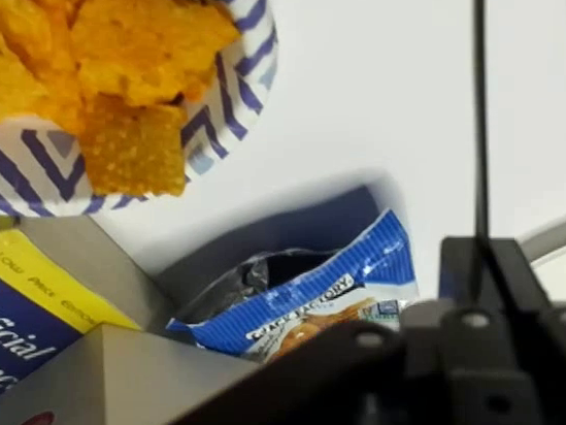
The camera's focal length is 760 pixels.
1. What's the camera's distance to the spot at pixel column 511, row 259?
15.1 cm
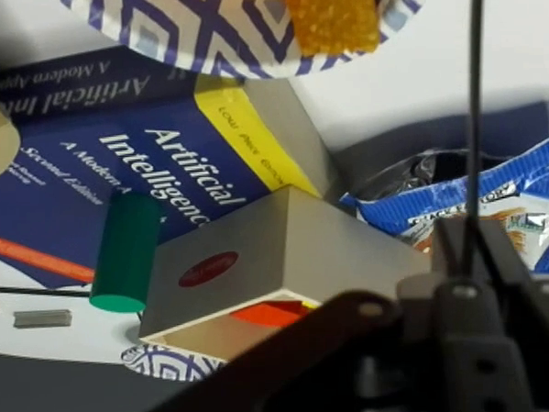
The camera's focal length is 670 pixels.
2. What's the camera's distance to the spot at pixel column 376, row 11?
25.4 cm
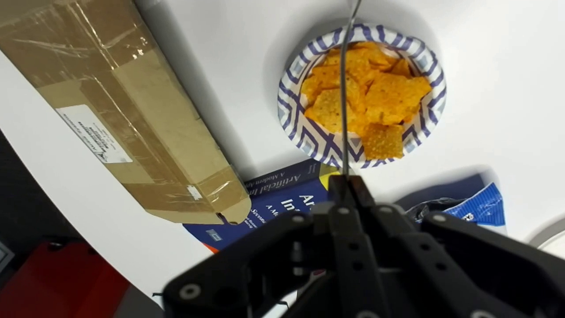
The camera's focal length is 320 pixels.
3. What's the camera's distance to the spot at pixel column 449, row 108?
32.8 cm
